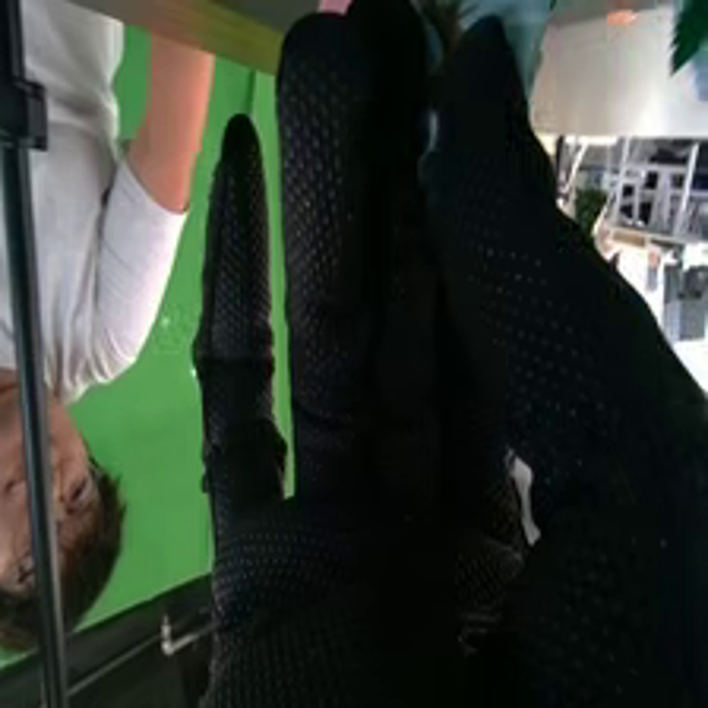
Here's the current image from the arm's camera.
Prompt: Need depth of pixel (172, 86) from the camera. [inches] No need to be exact.
Response: Its depth is about 19 inches.

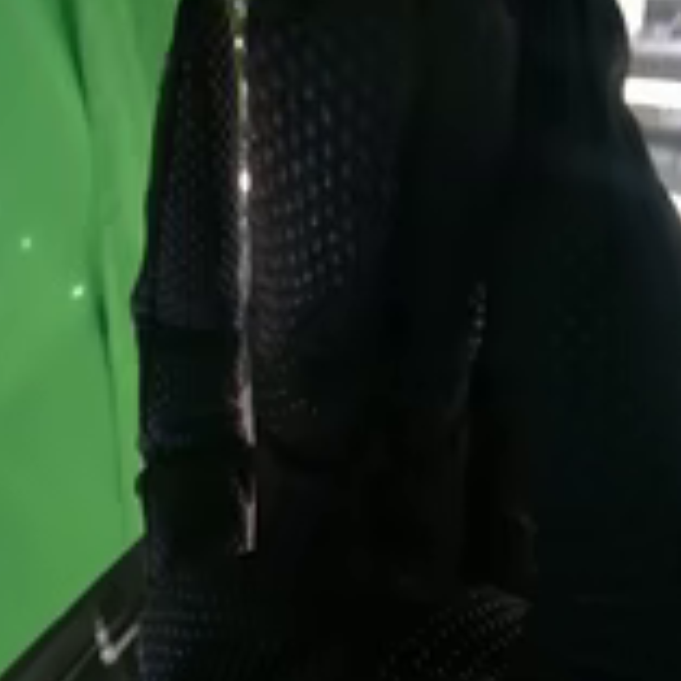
Prompt: Need depth of pixel (88, 535) from the camera. [inches] No need to be exact.
Response: Its depth is about 53 inches.

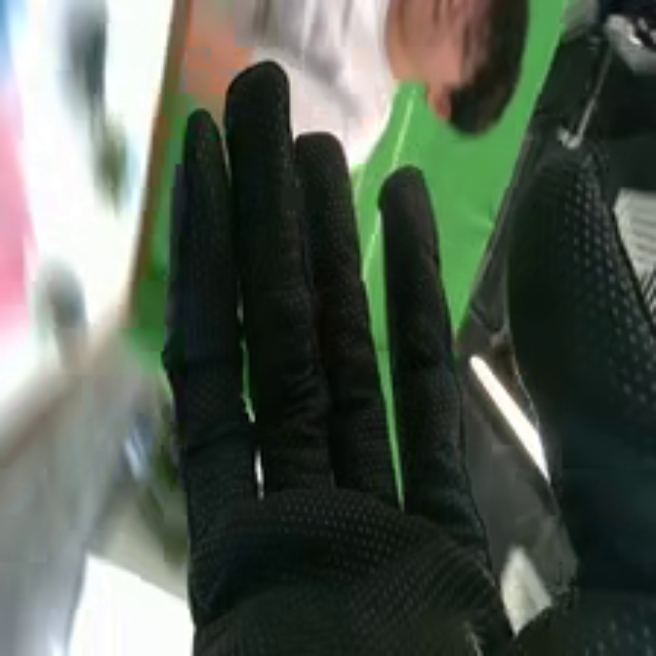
Prompt: Need depth of pixel (133, 156) from the camera. [inches] No need to be exact.
Response: Its depth is about 15 inches.

